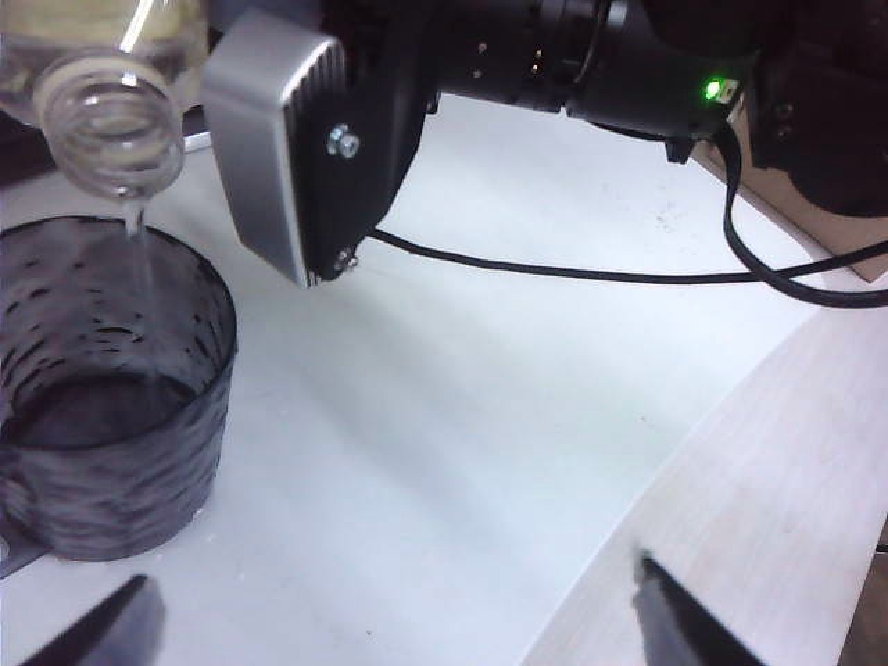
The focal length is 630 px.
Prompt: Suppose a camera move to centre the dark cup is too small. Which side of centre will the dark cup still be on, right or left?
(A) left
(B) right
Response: (A)

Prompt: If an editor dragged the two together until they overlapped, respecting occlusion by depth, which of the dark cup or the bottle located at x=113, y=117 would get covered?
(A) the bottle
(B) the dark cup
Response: (B)

